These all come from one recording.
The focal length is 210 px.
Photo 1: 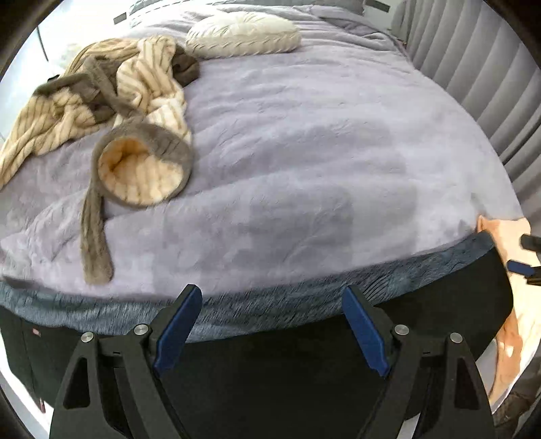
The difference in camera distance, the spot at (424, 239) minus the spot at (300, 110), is -8.4 cm.
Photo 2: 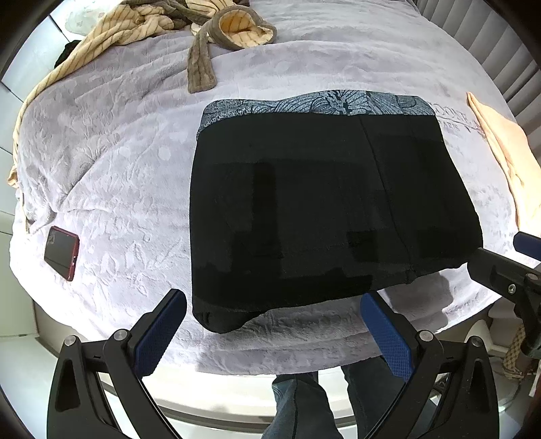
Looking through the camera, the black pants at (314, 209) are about 16.1 cm away.
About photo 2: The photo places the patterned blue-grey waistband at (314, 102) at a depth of 17.6 cm.
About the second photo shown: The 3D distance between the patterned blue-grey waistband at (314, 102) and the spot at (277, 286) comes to 17.4 cm.
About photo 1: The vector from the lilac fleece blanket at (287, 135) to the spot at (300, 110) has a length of 7.4 cm.
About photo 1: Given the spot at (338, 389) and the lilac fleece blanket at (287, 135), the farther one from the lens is the lilac fleece blanket at (287, 135).
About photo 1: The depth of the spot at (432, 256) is 20.0 cm.
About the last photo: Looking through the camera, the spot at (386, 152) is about 16.3 cm away.
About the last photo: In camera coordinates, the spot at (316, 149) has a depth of 16.9 cm.
